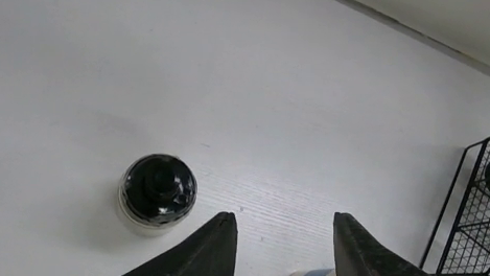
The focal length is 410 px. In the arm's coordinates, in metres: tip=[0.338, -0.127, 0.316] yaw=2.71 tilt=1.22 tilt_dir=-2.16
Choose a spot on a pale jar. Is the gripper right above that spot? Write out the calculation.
Pale jar: pixel (157, 192)
Where the gripper would land: (173, 271)
Gap right in the image ~ -0.032 m
Gap up in the image ~ 0.050 m
Image right, in the arm's axes = (cos(yaw), sin(yaw)) = (cos(2.71), sin(2.71)) = (-0.908, 0.418)
Image up, in the arm's axes = (-sin(yaw), cos(yaw)) = (-0.418, -0.908)
Move = gap right * image right + gap up * image up = -0.032 * (-0.908, 0.418) + 0.050 * (-0.418, -0.908) = (0.008, -0.059) m
New position = tip + move = (0.338, -0.127) + (0.008, -0.059) = (0.346, -0.186) m
Distance to move = sqrt(0.008**2 + (-0.059)**2) = 0.060 m
Lined up (within 0.02 m)? 0.060 >= 0.02, so no
